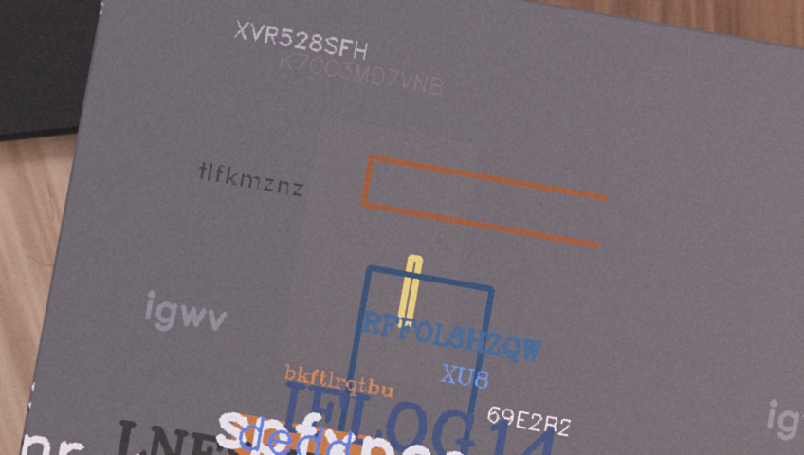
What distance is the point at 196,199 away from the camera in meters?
0.40

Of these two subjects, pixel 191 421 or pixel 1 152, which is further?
pixel 1 152

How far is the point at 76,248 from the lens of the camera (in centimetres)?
40.1

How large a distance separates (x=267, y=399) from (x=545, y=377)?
0.223ft

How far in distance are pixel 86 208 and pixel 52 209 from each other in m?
0.10

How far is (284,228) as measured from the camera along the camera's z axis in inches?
15.79

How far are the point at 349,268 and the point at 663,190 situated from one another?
0.08 m

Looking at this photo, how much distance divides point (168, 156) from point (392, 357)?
7.4cm

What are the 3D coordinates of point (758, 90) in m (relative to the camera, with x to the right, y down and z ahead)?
(0.087, -0.034, 0.402)

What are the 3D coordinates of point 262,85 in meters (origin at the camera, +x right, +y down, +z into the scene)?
(-0.034, -0.035, 0.403)

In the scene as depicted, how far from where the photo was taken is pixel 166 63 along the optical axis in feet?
1.32

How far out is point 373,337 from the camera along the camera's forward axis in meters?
0.40

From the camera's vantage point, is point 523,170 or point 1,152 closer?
point 523,170

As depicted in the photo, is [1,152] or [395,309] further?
[1,152]

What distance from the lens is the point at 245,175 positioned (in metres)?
0.40

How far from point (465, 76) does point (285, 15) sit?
4.7cm

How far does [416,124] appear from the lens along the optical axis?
1.319 feet

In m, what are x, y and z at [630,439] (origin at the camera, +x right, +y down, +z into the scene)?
(0.055, 0.052, 0.399)

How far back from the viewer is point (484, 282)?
40.1cm

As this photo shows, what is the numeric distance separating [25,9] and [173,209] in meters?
0.12

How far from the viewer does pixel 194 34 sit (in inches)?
15.87
